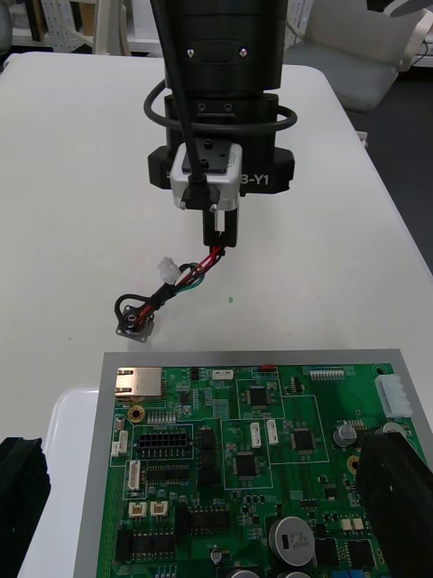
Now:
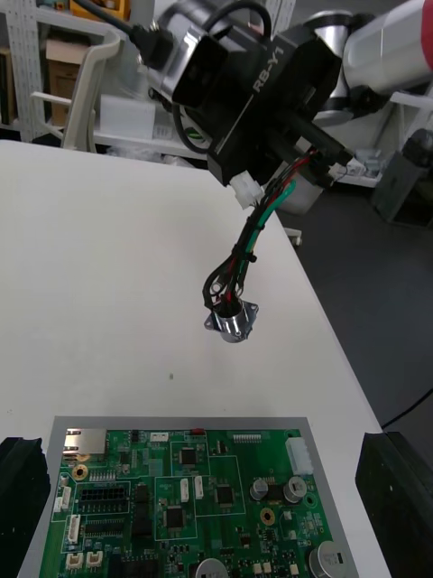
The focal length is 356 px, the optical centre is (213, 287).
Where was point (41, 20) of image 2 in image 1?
out of view
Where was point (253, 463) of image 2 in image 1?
[336, 404]
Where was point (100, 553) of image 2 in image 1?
[165, 502]
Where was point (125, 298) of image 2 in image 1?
[176, 218]
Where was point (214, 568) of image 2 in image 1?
[296, 528]
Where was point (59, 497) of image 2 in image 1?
[115, 441]
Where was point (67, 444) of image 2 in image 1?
[118, 385]
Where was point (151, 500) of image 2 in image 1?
[217, 446]
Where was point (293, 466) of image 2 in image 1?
[386, 407]
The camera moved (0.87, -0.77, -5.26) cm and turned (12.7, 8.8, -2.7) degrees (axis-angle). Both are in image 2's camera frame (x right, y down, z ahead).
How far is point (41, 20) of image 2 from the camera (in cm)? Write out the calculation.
In image 1: out of view, so can't triangulate
Estimated depth ≈ 207.2 cm
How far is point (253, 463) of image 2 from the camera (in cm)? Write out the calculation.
In image 1: (336, 404)
Lens distortion: small
Without the rotation = (336, 404) rotated by (-12.7, -8.8, 2.7) degrees = (279, 498)
Disparity in y = 498 - 463 = 35 px
Pixels from centre = 498 - 287 = 211 px
Depth = (focal length * move down - pixels from centre * move ahead) / disparity = (356 * (-0.77) - 211 * (-5.26)) / 35 = (-274.12 - (-1109.86)) / 35 = 835.74 / 35 = 23.9 cm
